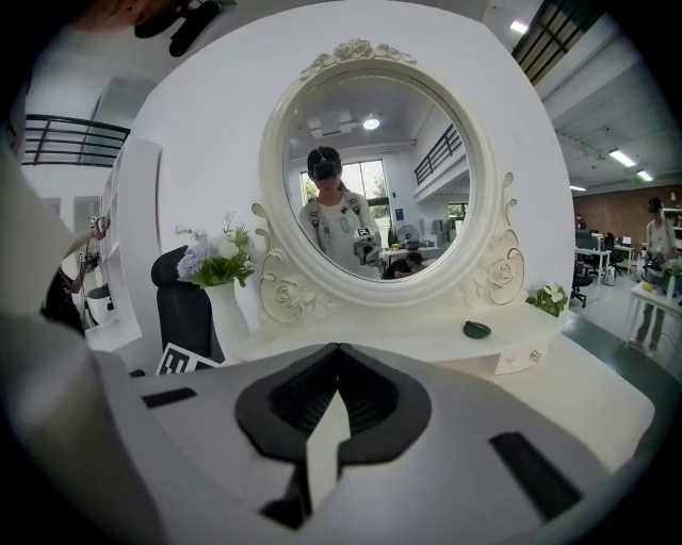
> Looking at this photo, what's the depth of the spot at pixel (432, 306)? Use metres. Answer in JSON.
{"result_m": 0.32}
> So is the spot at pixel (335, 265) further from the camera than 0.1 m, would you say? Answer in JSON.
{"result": true}
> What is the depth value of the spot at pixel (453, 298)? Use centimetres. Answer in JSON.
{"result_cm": 31}
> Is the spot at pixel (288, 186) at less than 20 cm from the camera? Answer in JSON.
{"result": false}
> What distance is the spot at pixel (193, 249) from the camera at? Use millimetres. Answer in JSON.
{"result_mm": 268}
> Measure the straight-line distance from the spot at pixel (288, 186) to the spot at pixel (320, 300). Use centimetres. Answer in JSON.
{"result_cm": 28}
